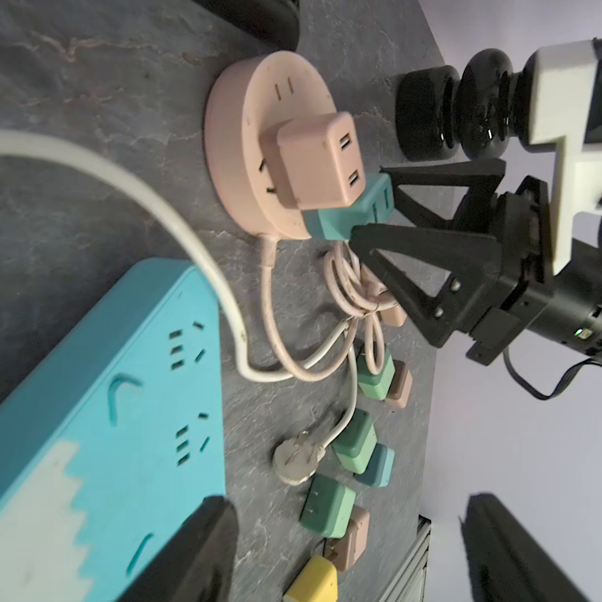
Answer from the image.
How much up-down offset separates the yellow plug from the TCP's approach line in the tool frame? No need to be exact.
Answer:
249 mm down.
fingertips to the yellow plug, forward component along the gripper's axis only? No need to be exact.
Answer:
109 mm along the approach axis.
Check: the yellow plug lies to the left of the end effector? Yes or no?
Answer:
Yes.
